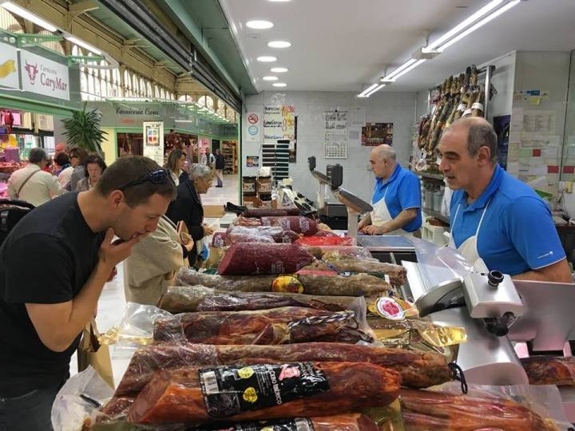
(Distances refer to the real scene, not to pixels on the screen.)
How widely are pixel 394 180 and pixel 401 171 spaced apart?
0.15 metres

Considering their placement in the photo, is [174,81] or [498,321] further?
[174,81]

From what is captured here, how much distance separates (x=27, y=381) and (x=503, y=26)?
209 inches

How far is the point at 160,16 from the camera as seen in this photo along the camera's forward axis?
4.37 meters

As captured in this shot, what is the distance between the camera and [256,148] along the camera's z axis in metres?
10.8

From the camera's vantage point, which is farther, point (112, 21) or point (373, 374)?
point (112, 21)

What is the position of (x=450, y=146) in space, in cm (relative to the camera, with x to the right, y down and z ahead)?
(85, -36, 241)

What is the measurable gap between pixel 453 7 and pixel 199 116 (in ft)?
57.0

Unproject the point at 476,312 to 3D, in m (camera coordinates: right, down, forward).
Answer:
(0.48, 0.25, 1.17)

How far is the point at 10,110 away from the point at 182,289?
10.4 m

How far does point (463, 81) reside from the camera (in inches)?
280

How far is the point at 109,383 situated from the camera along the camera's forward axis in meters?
1.76

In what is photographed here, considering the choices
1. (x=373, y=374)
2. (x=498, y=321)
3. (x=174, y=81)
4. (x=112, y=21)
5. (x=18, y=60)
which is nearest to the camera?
(x=373, y=374)

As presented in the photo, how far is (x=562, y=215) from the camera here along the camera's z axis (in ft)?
20.4

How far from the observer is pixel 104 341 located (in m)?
1.32

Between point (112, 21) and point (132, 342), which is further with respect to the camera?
point (112, 21)

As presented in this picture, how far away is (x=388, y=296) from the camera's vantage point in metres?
1.68

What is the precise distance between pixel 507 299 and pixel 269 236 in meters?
1.55

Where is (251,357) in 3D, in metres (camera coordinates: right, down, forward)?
(-0.08, 0.32, 1.02)

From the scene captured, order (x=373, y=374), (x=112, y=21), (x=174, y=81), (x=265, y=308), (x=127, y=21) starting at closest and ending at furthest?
(x=373, y=374) < (x=265, y=308) < (x=127, y=21) < (x=112, y=21) < (x=174, y=81)

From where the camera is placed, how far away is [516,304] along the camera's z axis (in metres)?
1.13

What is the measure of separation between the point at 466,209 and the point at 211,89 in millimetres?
5061

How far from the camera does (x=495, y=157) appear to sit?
7.84 ft
